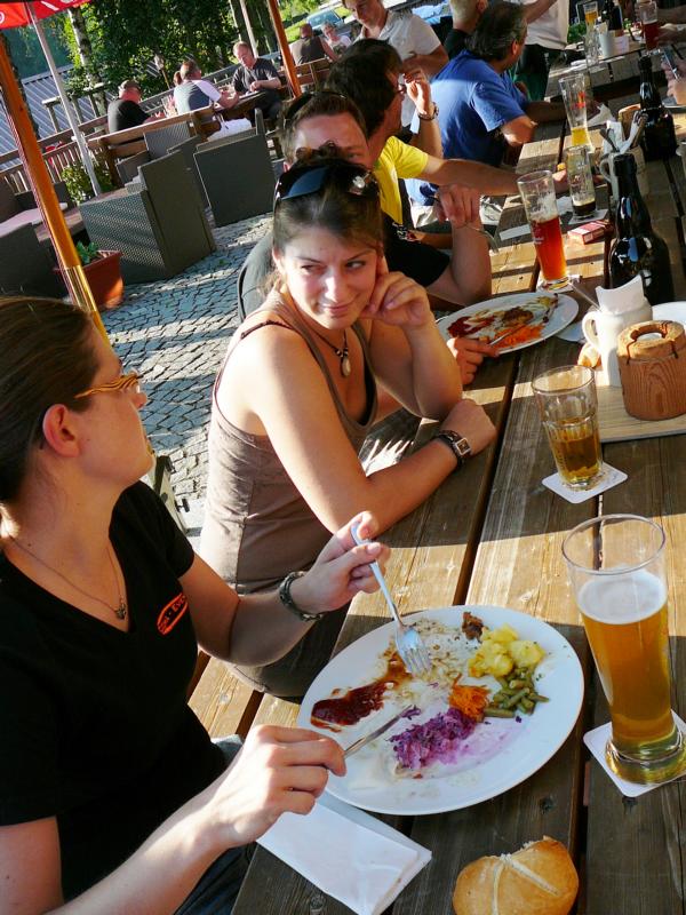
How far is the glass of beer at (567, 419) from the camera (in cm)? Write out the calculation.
Edges: (562, 366), (580, 488)
True size ≈ 17.0 cm
Apparent size = √((580 - 562)² + (488 - 366)²) = 123 px
Focal length ≈ 920 px
Distance = focal length × true size / apparent size = 920 × 17.0 / 123 = 127.2 cm
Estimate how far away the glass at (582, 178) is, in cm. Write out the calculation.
Edges: (576, 146), (585, 218)
True size ≈ 19.2 cm
Apparent size = √((585 - 576)² + (218 - 146)²) = 73 px
Distance = focal length × true size / apparent size = 920 × 19.2 / 73 = 242.0 cm
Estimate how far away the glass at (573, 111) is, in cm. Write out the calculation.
Edges: (571, 73), (580, 146)
True size ≈ 24.6 cm
Apparent size = √((580 - 571)² + (146 - 73)²) = 74 px
Distance = focal length × true size / apparent size = 920 × 24.6 / 74 = 305.8 cm
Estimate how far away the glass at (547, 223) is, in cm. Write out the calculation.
Edges: (536, 171), (553, 291)
True size ≈ 26.6 cm
Apparent size = √((553 - 536)² + (291 - 171)²) = 121 px
Distance = focal length × true size / apparent size = 920 × 26.6 / 121 = 202.2 cm
